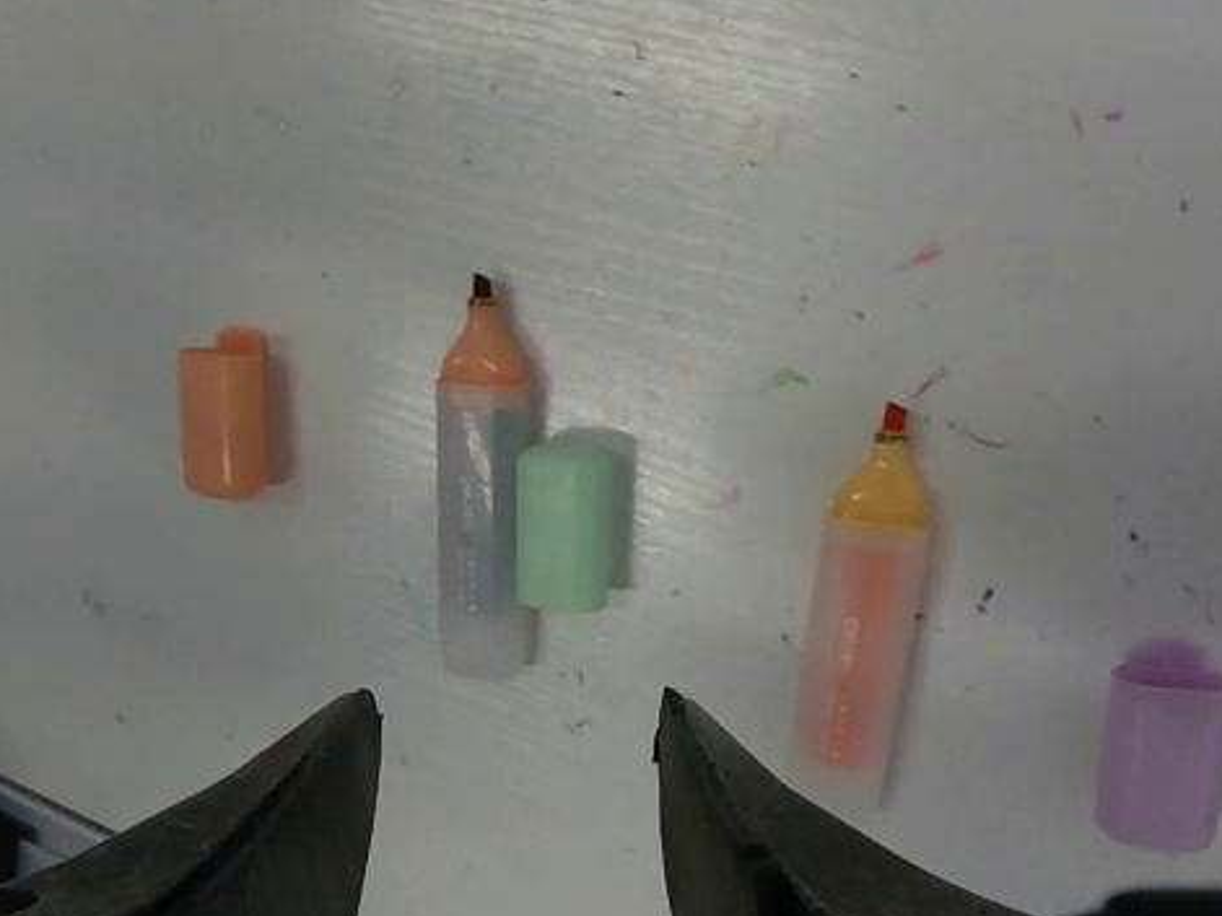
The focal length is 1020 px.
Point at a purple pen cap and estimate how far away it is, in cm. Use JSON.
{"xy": [1171, 714], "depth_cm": 21.4}
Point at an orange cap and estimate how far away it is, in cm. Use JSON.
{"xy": [227, 377], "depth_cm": 26.8}
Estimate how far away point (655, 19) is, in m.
0.223
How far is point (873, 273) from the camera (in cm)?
22.4
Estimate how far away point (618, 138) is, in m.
0.233
